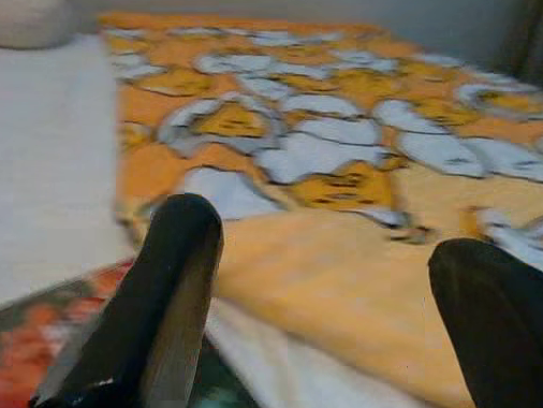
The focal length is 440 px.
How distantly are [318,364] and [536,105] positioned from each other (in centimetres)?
72.3

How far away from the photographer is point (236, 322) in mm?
308

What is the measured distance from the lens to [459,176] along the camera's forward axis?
0.512m

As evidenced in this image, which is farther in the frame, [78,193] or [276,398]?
[78,193]

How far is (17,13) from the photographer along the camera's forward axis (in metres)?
0.859

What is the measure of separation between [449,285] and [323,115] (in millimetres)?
582

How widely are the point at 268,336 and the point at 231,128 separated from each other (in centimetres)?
33.9

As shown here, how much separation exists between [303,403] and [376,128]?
451 mm

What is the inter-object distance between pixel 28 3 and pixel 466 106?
33.07 inches

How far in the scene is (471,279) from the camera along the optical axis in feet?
0.277

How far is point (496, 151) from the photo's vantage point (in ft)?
1.902

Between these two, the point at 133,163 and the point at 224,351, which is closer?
the point at 224,351

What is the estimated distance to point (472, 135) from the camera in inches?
24.48

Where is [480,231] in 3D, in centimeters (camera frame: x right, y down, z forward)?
(17.1, 2.3, 34.9)

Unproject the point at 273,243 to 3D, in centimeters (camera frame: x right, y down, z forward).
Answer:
(0.1, 3.0, 33.2)

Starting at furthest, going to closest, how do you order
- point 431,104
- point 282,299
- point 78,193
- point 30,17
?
point 30,17
point 431,104
point 78,193
point 282,299

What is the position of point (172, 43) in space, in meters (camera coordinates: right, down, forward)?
(-0.210, -0.340, 0.944)

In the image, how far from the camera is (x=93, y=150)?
52.3cm

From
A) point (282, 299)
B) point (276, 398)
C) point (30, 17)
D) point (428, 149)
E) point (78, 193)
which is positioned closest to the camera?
point (276, 398)

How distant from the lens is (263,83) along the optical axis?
0.765 metres

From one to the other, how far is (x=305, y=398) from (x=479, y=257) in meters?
0.205

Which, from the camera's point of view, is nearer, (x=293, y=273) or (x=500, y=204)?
(x=293, y=273)

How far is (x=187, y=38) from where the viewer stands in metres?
0.987
